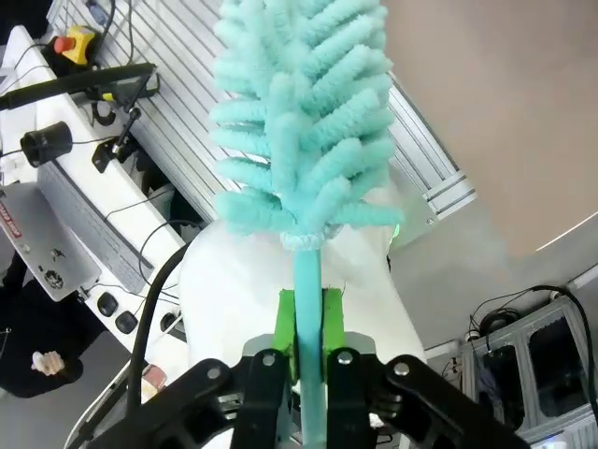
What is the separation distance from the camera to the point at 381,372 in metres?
0.095

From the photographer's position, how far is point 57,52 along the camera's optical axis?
0.581 metres

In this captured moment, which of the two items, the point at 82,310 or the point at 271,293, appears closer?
the point at 271,293

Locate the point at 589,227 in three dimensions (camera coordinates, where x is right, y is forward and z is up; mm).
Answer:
(1223, 1040, 15)

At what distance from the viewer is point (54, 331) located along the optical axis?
113.3 cm

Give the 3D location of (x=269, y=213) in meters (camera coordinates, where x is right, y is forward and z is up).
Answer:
(-0.009, 0.106, 0.006)

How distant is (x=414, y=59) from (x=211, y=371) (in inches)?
14.93

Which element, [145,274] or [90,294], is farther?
[90,294]

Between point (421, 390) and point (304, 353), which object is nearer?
point (421, 390)

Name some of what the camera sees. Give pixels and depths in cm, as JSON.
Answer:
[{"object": "teal duster", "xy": [305, 139], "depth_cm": 9.8}]

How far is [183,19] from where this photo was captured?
1.747 ft

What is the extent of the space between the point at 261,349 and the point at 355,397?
37 millimetres

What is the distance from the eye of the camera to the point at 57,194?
0.712 m

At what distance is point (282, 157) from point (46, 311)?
5.134 feet

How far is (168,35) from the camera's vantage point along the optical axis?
556 mm

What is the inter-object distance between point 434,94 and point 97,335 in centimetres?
166.9

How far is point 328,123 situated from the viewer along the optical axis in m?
0.097

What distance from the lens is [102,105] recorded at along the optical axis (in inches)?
24.81
